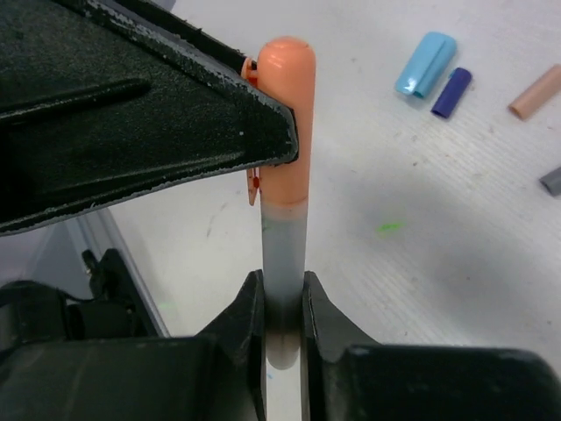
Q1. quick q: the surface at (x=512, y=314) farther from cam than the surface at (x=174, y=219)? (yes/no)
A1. No

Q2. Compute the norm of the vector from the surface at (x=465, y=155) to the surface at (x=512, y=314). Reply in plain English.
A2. approx 9.9 centimetres

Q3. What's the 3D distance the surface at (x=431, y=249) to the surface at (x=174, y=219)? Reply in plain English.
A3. The distance is about 27.3 centimetres.

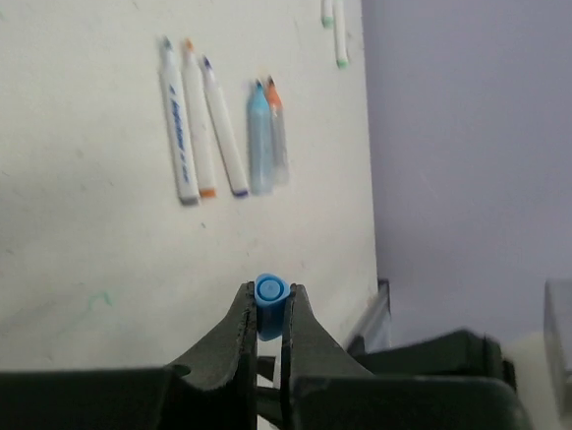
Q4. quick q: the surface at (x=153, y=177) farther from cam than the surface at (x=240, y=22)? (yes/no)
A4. No

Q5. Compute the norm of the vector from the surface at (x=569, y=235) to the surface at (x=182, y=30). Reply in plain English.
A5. approx 65.9 centimetres

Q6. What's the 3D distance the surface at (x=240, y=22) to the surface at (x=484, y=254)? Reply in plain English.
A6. The distance is about 58.1 centimetres.

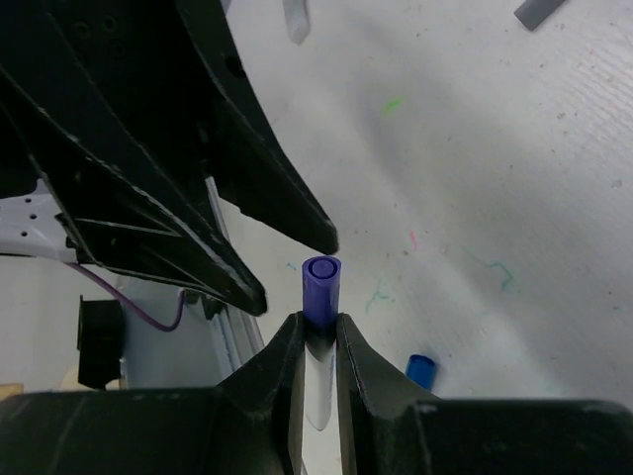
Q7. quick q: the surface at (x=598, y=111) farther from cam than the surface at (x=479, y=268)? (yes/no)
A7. No

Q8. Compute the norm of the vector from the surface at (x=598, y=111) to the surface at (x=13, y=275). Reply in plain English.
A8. approx 155.9 centimetres

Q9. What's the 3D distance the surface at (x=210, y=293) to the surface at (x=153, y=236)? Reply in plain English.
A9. The distance is about 3.0 centimetres.

